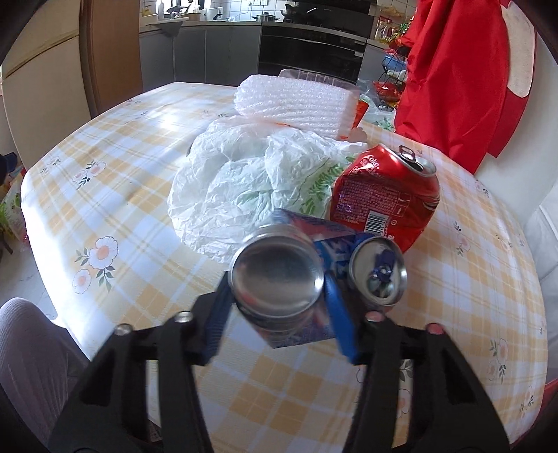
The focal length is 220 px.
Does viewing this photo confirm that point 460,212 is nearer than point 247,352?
No

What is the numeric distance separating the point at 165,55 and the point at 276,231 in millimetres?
1615

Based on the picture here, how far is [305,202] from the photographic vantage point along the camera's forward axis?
156mm

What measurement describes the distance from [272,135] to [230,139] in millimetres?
40

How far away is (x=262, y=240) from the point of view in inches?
4.41

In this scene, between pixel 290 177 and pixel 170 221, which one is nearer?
pixel 290 177

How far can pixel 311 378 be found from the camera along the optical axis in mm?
120

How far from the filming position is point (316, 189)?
0.541 ft

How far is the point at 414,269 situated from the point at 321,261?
0.142 meters

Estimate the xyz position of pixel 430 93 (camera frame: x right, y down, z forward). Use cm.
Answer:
(32.0, -27.7, 30.8)

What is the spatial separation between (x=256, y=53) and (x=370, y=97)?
1.185 metres

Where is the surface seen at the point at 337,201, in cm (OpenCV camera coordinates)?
(4.6, -1.8, 16.8)

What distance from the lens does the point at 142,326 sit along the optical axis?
4.94 inches

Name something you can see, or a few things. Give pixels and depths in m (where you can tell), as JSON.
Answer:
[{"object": "white foam net sleeve", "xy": [293, 101]}, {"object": "crushed blue can", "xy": [279, 275], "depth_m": 0.109}, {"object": "crumpled white plastic bag", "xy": [244, 178], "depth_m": 0.169}, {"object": "dented red cola can", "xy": [387, 188], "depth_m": 0.149}]

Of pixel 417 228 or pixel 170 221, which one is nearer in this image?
pixel 417 228

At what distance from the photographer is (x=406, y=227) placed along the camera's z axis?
0.167 m

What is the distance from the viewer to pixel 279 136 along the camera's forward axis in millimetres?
191

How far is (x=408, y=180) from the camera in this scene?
132mm
